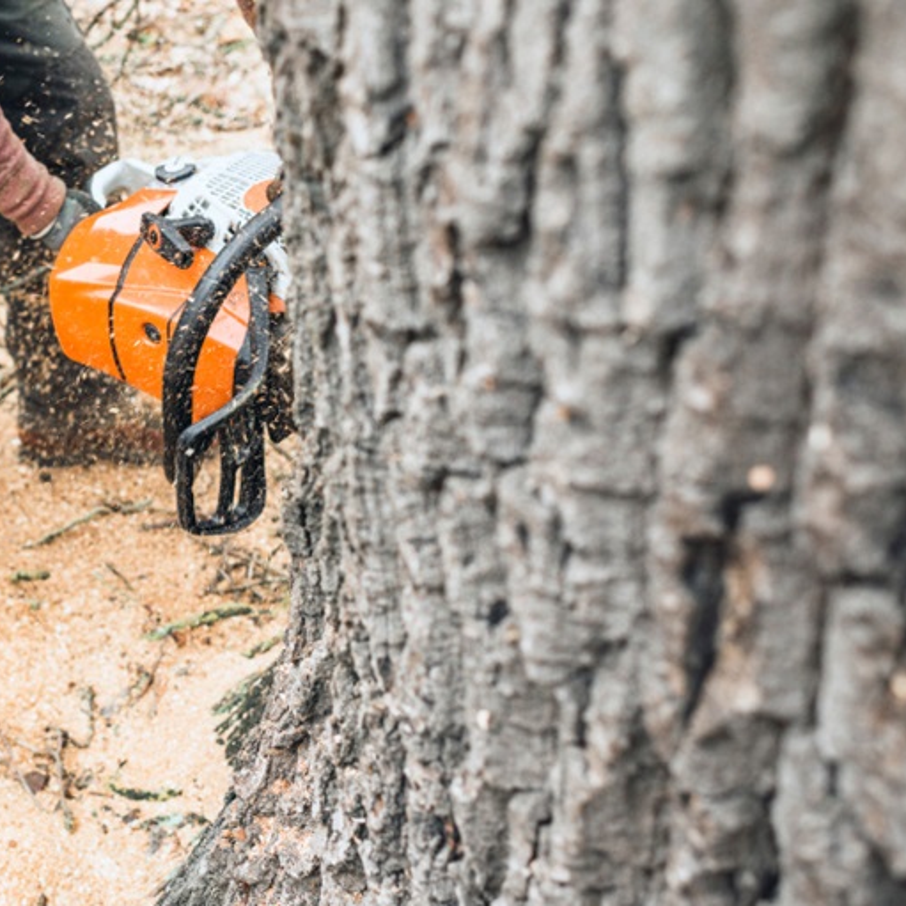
Operator: Tell me if the chainsaw air filter cover @ (160, 273) is wider than 0.1 m.
Robot: Yes
Operator: How long is the chainsaw front handle guard @ (231, 413) from one end to the other in m? Number only.
Robot: 0.27
Operator: Camera distance of the chainsaw front handle guard @ (231, 413) in m? Number only.
Robot: 1.38
Operator: depth of the chainsaw @ (188, 316)
In m, please. Number only.
Robot: 1.38
Operator: Where along the depth axis is the chainsaw air filter cover @ (160, 273), counting from the camera in m? Number only.
Robot: 1.46
